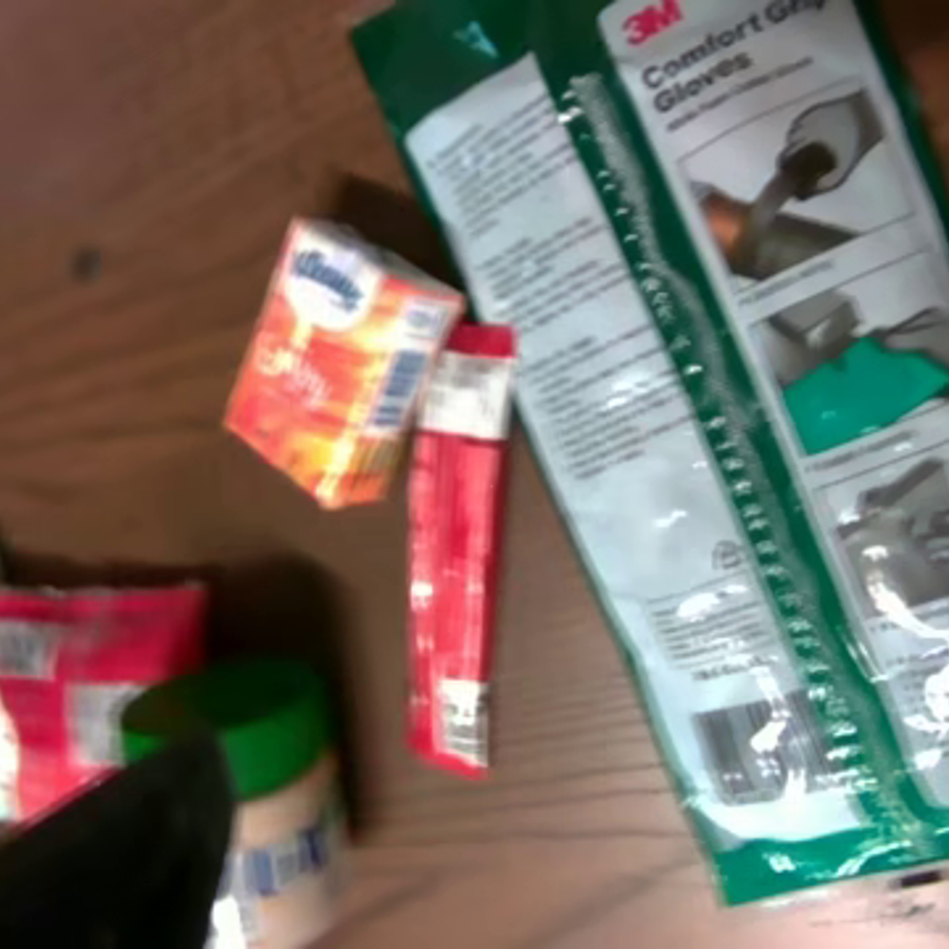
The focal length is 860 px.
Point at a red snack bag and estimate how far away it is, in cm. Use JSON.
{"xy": [452, 483], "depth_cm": 26.7}
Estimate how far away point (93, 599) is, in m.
0.322
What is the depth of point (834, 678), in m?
0.240
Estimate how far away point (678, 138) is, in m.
0.225
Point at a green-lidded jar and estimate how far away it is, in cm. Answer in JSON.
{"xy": [251, 702], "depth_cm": 27.9}
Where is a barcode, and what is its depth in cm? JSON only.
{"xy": [760, 747], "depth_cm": 25.2}
